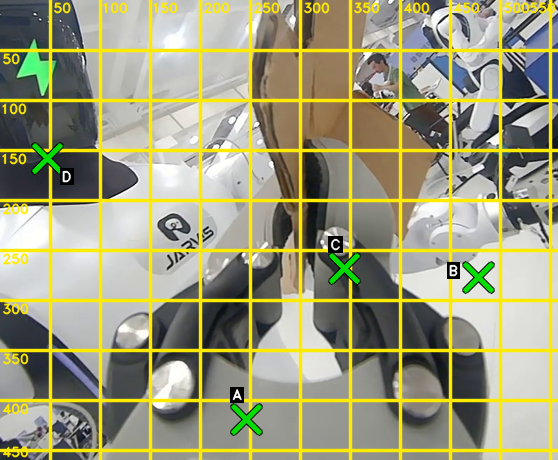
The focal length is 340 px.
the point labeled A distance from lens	62 mm
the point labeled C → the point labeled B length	2147 mm
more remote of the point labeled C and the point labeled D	The point labeled D
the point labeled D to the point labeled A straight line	432 mm
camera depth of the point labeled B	1898 mm
